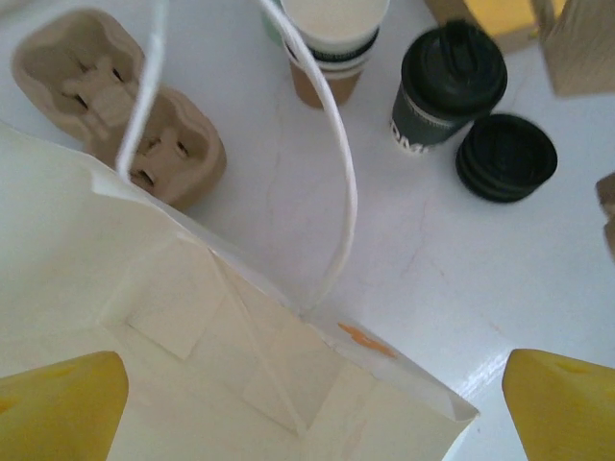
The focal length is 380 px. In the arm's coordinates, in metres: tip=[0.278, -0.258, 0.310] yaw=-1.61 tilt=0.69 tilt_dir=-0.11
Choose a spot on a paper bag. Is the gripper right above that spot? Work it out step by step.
Paper bag: pixel (578, 40)
Where the gripper would land: (299, 334)
Offset right in the picture ≈ 0.079 m
Offset up in the picture ≈ 0.090 m
Picture right, in the arm's axes = (cos(yaw), sin(yaw)) = (cos(-1.61), sin(-1.61)) = (-0.039, -0.999)
Picture up, in the arm's axes = (-sin(yaw), cos(yaw)) = (0.999, -0.039)
Move = offset right * picture right + offset up * picture up = 0.079 * (-0.039, -0.999) + 0.090 * (0.999, -0.039) = (0.087, -0.082) m
Goal = tip + move = (0.278, -0.258) + (0.087, -0.082) = (0.365, -0.340) m
Length of the move = sqrt(0.087^2 + (-0.082)^2) = 0.120 m
Lined up (within 0.02 m)? 0.120 >= 0.02, so no
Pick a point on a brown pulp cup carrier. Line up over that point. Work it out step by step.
Brown pulp cup carrier: pixel (78, 67)
Where the gripper would land: (299, 334)
Offset right in the picture ≈ -0.220 m
Offset up in the picture ≈ 0.263 m
Picture right, in the arm's axes = (cos(yaw), sin(yaw)) = (cos(-1.61), sin(-1.61)) = (-0.039, -0.999)
Picture up, in the arm's axes = (-sin(yaw), cos(yaw)) = (0.999, -0.039)
Move = offset right * picture right + offset up * picture up = -0.220 * (-0.039, -0.999) + 0.263 * (0.999, -0.039) = (0.271, 0.210) m
Goal = tip + move = (0.278, -0.258) + (0.271, 0.210) = (0.549, -0.048) m
Length of the move = sqrt(0.271^2 + 0.210^2) = 0.343 m
Lined up before the move (within 0.02 m)? 0.343 >= 0.02, so no
